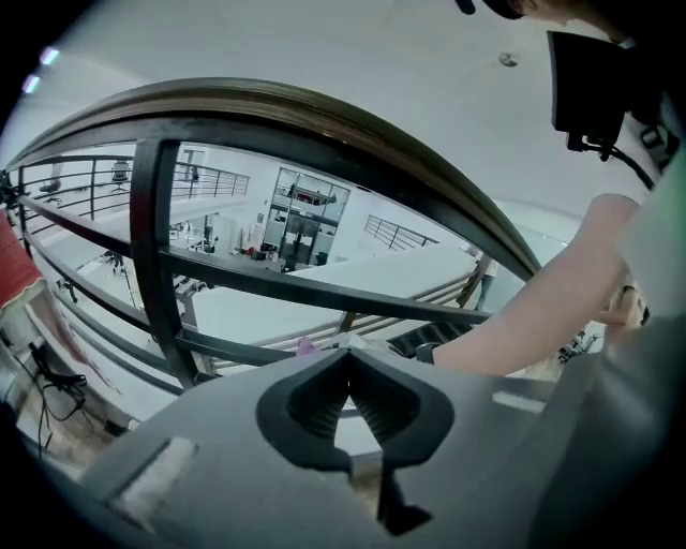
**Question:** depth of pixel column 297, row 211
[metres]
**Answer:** 7.07

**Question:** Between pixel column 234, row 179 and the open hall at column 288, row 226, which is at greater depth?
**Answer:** open hall at column 288, row 226

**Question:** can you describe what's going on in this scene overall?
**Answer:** it's a fisheye view from a gripper held up next to a dark railing on an upper level, looking out over an open indoor space with white walls. someone's bare arm reaches in from the right, and there are more railings and a big glass-paned area across the way. some loose dark cables lie on the floor at the lower left.

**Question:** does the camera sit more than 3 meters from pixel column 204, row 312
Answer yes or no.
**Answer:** no

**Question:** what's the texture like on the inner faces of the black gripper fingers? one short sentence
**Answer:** they have a row of fine ridges running along them.

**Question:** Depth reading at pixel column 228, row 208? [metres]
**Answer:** 4.74

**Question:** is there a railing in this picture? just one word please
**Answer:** yes

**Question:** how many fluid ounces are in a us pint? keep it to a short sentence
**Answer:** there are 16 us fluid ounces in a us pint.

